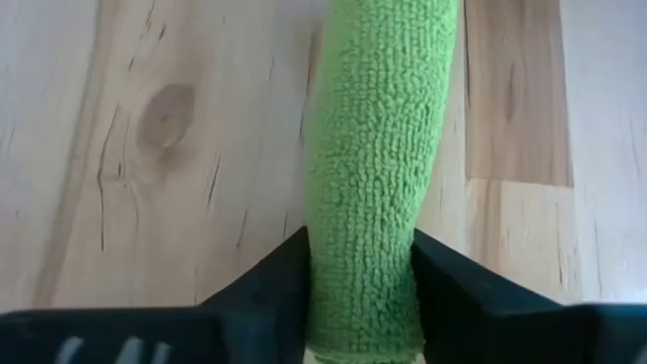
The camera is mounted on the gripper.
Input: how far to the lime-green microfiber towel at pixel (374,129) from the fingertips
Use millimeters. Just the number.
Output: 39
